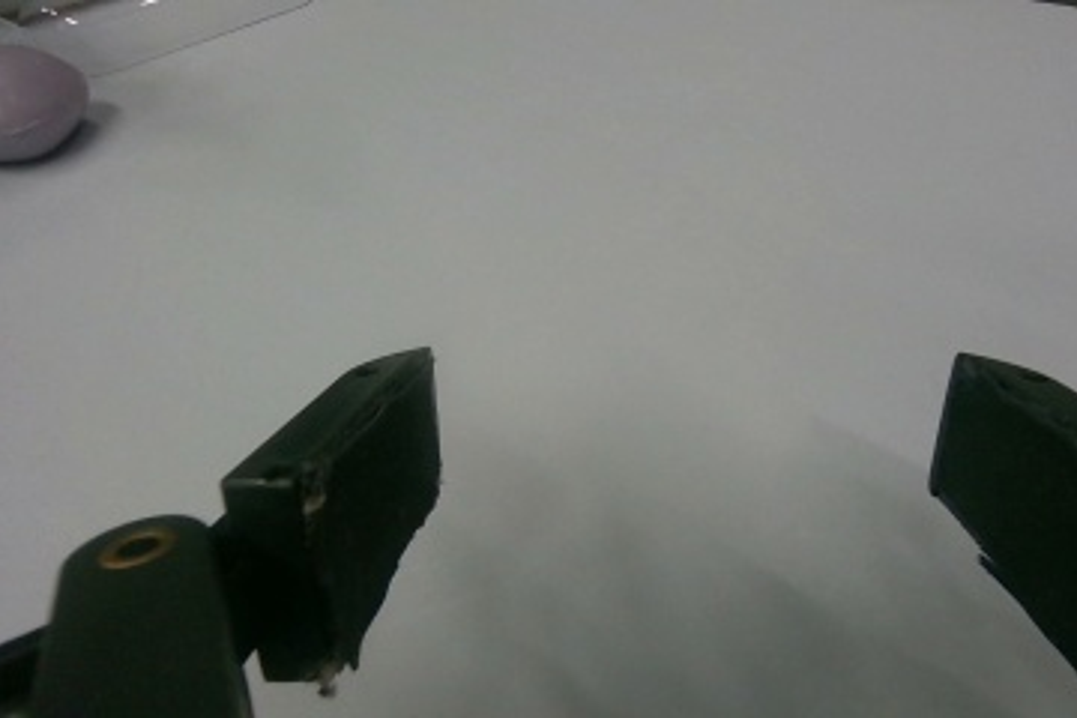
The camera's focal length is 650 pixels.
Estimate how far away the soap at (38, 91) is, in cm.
22.8
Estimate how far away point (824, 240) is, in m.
0.202
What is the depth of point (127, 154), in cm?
23.5
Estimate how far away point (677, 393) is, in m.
0.161
